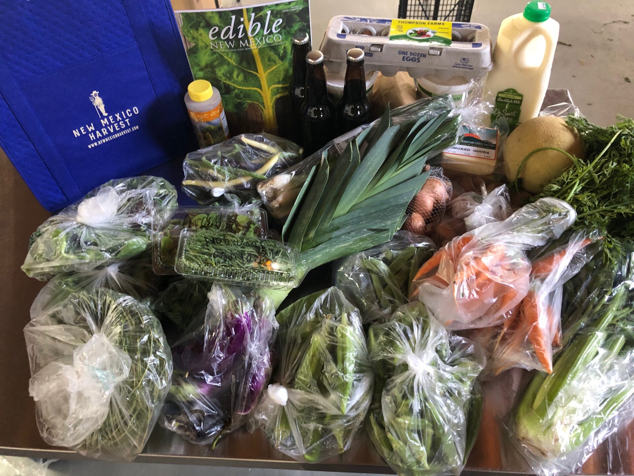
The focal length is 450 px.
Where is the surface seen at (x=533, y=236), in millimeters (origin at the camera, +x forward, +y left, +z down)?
(750, -358, -3)

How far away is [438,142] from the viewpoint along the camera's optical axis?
0.89 m

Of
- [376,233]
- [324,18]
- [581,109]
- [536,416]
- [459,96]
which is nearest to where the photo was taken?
[536,416]

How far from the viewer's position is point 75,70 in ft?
2.81

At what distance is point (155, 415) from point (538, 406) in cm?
58

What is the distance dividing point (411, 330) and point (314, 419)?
20 cm

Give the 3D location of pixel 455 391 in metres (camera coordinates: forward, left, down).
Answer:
(0.68, -0.21, 0.23)

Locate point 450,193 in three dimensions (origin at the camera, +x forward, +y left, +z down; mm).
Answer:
(974, -287, -95)

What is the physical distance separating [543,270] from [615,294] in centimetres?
11

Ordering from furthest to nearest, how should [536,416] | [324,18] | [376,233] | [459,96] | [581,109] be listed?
1. [324,18]
2. [581,109]
3. [459,96]
4. [376,233]
5. [536,416]

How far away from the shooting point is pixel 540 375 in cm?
73

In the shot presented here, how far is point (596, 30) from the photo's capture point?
208cm

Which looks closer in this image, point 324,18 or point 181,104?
point 181,104

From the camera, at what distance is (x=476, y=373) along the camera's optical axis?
71 cm

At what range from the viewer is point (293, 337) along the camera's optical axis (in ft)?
2.54

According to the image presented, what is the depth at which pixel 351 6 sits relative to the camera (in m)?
2.23

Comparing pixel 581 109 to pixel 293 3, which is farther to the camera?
pixel 581 109

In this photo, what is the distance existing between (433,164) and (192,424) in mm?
718

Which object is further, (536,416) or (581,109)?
(581,109)

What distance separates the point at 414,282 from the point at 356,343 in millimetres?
169

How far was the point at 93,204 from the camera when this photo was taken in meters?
0.76

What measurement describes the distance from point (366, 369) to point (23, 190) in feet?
3.31

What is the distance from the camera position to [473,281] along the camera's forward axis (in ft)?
2.38
